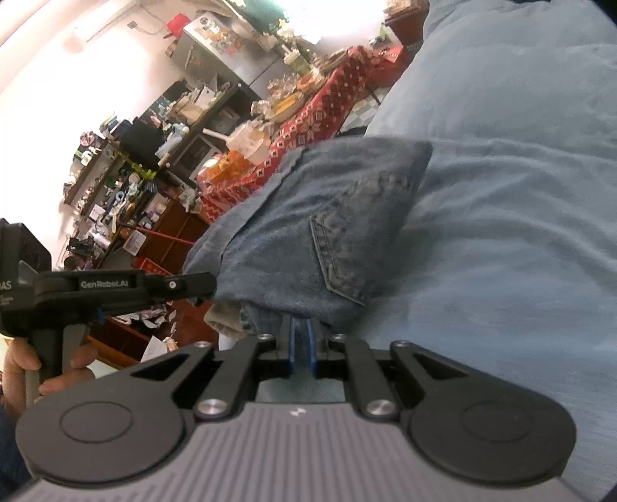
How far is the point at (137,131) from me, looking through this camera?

About 212 centimetres.

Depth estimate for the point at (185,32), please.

About 186 centimetres.

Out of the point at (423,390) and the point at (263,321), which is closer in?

The point at (423,390).

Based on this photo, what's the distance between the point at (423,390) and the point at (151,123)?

About 290 centimetres.

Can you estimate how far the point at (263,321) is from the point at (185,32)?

About 286 centimetres.

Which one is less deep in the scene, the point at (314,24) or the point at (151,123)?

The point at (314,24).

